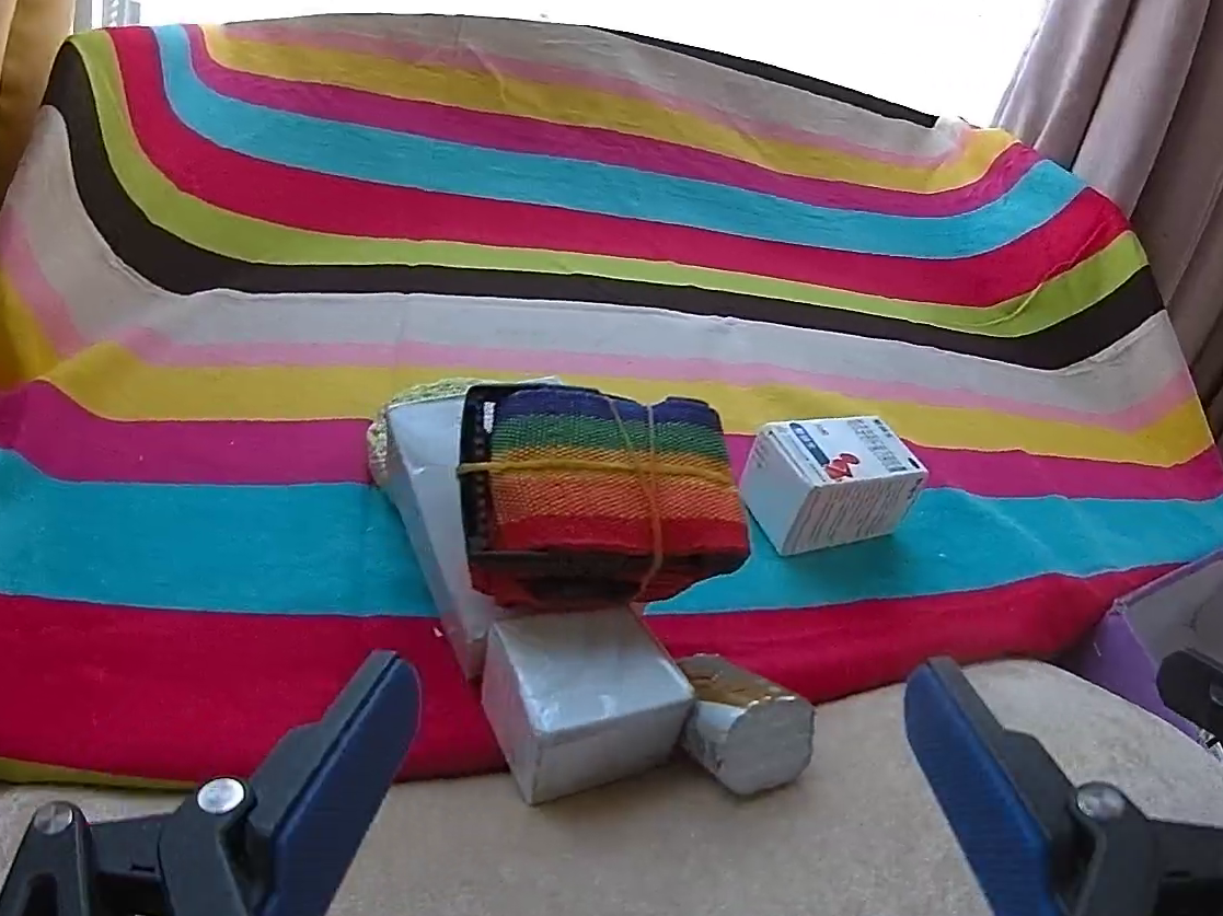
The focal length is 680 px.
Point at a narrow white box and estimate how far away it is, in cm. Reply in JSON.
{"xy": [820, 484], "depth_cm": 24.8}
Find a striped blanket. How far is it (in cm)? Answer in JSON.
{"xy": [249, 231], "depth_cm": 36.9}
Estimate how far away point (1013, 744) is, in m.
0.08
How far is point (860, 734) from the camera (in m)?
0.19
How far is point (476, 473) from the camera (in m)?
0.17
